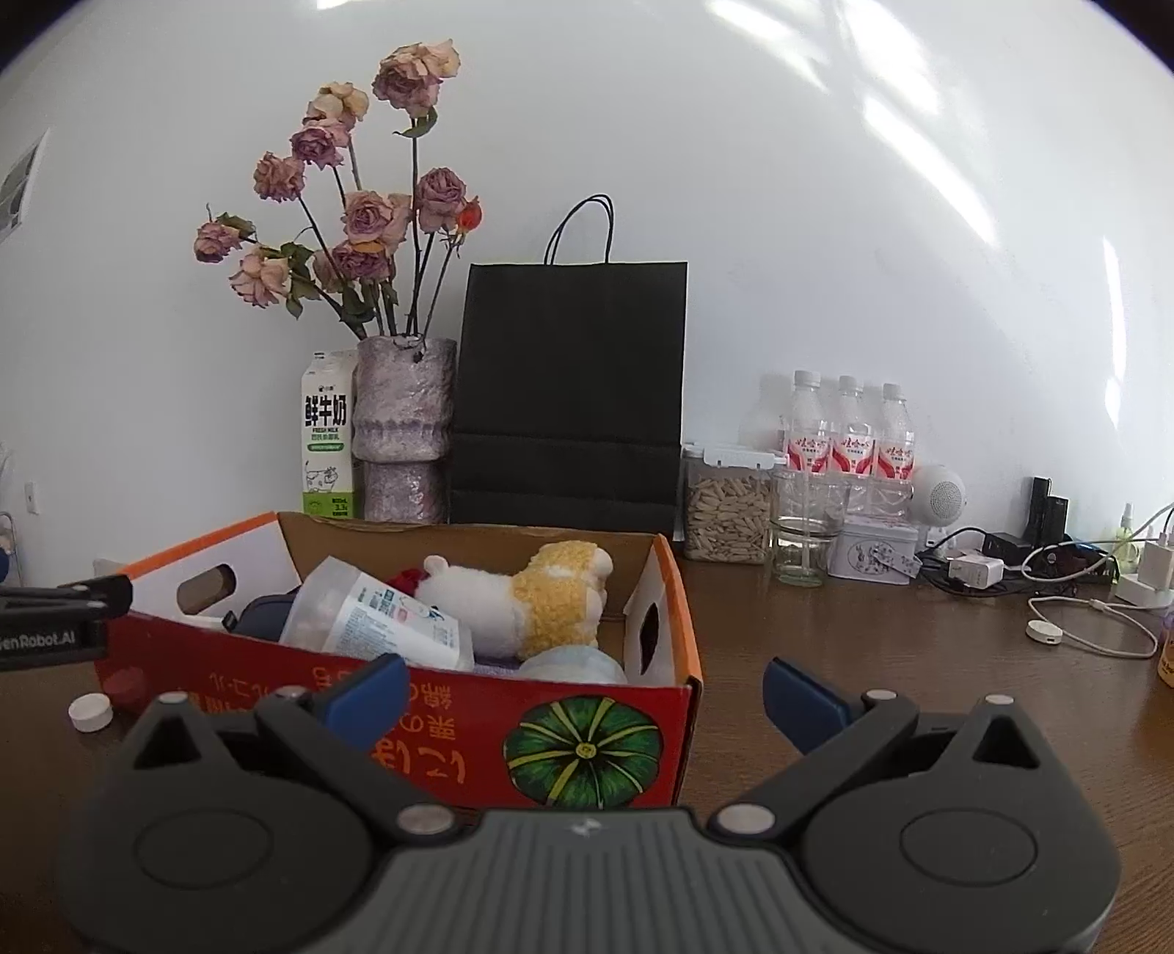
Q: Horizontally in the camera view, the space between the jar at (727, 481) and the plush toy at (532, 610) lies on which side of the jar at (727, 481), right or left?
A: left
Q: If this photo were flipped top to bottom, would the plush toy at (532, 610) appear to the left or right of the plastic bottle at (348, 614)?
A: right
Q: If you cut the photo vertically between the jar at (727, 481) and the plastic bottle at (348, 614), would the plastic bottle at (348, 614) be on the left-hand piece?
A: yes
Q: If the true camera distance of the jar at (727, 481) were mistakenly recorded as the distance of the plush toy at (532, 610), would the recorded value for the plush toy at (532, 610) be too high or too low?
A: too high
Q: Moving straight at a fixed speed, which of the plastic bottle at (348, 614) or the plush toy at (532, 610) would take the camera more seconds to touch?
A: the plush toy
